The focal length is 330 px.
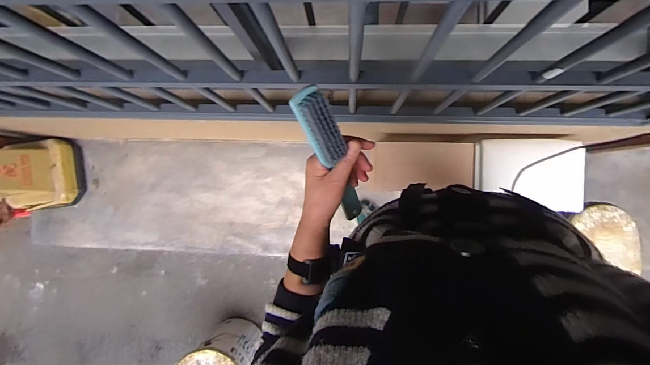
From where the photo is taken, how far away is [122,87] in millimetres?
724

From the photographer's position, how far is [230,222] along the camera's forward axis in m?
1.510

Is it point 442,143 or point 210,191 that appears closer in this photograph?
point 442,143

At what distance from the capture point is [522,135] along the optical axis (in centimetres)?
106.5

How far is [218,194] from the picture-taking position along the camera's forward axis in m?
1.476

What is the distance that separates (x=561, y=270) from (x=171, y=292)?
5.914ft

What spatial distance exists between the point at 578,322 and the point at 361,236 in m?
0.288

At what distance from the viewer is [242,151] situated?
4.964 feet

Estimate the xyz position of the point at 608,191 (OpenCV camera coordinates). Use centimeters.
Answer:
(115.4, 3.6, 134.6)

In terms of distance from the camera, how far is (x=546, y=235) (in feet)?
1.249

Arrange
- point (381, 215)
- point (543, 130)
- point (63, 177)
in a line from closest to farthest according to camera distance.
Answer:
point (381, 215), point (543, 130), point (63, 177)

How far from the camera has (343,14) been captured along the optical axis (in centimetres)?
90.9

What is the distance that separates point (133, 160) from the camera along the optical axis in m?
1.551

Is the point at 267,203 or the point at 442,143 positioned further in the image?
the point at 267,203

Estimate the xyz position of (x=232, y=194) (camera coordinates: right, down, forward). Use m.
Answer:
(-0.410, 0.054, 1.470)

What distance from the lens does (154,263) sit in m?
1.670

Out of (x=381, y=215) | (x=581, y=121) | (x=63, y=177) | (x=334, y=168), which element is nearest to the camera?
(x=334, y=168)

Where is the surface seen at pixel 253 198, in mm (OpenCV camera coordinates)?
(-328, 71, 1511)

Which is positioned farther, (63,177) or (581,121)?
(63,177)

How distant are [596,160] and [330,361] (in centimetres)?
158.3

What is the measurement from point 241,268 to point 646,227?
1.791 m

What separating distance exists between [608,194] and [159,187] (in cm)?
193.4

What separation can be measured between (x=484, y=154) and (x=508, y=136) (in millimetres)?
135
